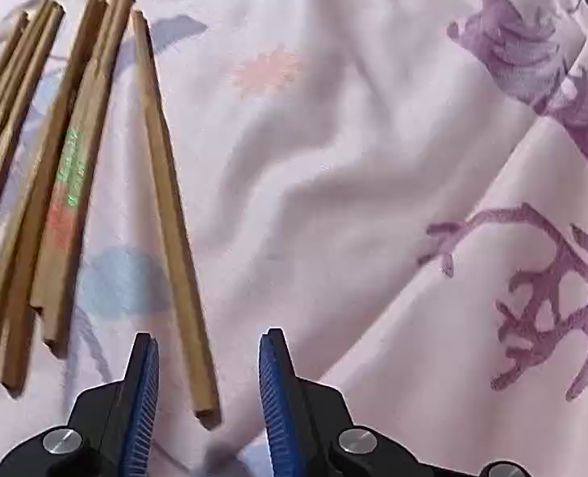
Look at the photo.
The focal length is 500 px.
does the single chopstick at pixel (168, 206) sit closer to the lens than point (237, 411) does No.
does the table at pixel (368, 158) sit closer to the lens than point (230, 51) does Yes.
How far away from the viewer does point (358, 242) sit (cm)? 16.9 cm.
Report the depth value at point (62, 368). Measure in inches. 5.8 in.
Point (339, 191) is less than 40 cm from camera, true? Yes.
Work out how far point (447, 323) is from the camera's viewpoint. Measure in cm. 15.4 cm.
